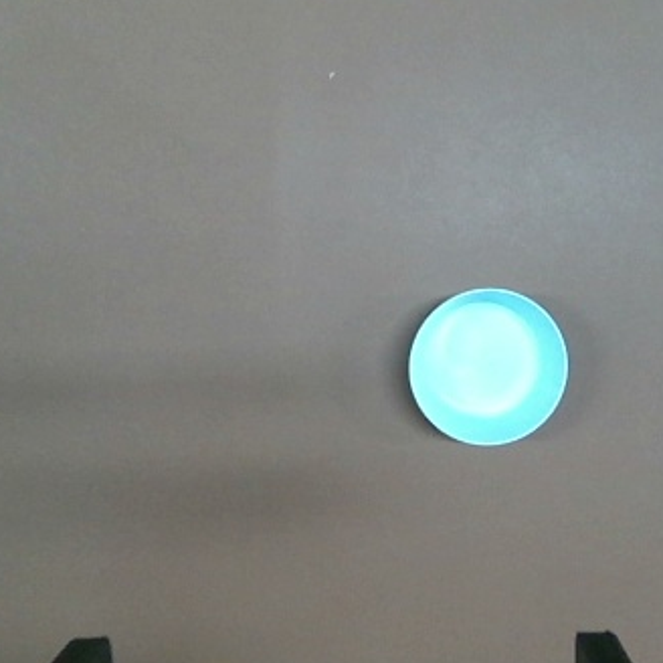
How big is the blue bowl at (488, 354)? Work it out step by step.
Actual span ≈ 12.3 cm
Edges: (409, 367), (566, 367)
Span in pixels = 566 - 409 = 157 px
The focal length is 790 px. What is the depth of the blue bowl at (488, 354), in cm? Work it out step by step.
Distance = focal length * actual span / span in pixels = 790 * 12.3 / 157 = 61.9 cm
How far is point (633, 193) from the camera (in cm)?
62.0
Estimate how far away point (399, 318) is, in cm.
63.2
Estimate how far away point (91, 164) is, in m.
0.612
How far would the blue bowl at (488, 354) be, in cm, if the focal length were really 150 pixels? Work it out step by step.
Distance = focal length * actual span / span in pixels = 150 * 12.3 / 157 = 11.8 cm
